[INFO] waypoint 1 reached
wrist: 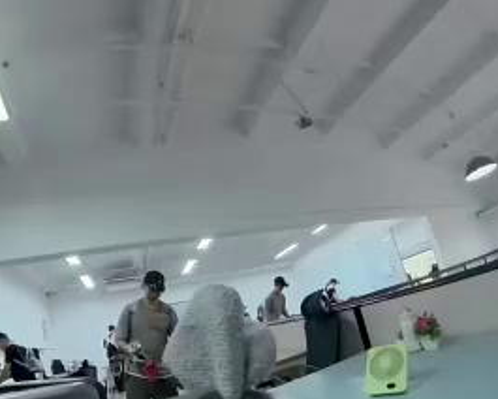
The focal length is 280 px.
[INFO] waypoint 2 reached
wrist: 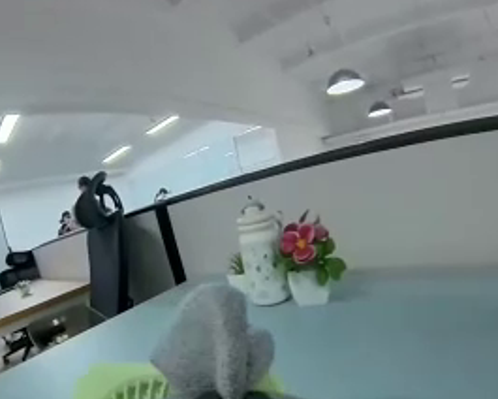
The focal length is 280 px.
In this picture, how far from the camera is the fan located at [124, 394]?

12 centimetres

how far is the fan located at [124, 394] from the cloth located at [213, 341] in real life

8 centimetres

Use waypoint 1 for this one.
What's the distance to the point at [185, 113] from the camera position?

336 centimetres

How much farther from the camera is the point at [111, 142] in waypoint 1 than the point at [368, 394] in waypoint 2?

298 centimetres

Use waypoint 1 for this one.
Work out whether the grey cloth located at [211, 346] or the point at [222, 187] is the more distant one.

The point at [222, 187]

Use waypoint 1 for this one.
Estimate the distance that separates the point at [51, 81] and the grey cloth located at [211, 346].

308 centimetres

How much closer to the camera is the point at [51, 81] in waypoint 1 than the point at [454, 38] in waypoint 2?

193 centimetres

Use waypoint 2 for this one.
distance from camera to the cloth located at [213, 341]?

10 centimetres

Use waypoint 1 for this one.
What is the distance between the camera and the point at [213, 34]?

260 centimetres

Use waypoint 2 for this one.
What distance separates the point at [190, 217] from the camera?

82 centimetres

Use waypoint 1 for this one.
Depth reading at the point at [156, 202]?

306 centimetres

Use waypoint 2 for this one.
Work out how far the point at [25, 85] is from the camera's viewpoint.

187 centimetres

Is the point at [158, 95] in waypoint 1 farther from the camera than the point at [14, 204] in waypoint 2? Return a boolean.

False

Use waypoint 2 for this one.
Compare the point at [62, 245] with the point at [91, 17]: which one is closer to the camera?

The point at [62, 245]

